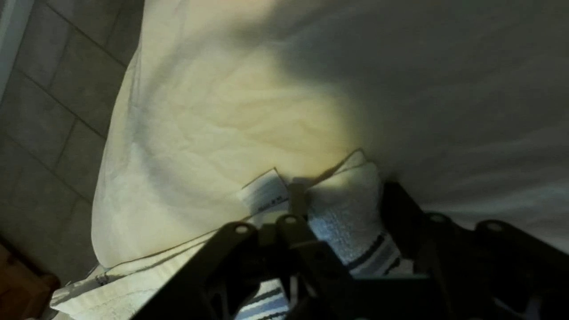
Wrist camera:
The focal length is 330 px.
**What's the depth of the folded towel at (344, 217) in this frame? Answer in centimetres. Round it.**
17 centimetres, roughly.

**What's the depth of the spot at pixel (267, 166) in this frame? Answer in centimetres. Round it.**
18 centimetres, roughly.

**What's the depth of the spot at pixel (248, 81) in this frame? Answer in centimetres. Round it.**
17 centimetres, roughly.

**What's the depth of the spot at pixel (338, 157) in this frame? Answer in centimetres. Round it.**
17 centimetres, roughly.

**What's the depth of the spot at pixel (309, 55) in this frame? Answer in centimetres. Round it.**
16 centimetres, roughly.

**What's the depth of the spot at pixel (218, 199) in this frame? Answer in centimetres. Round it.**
20 centimetres, roughly.

